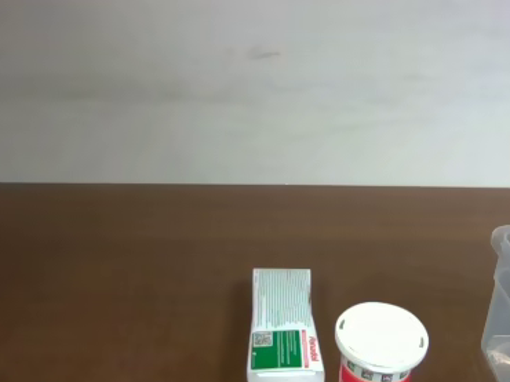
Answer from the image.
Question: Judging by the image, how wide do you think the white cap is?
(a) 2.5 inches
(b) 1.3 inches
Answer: b

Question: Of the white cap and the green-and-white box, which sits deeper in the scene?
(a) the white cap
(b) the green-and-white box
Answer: b

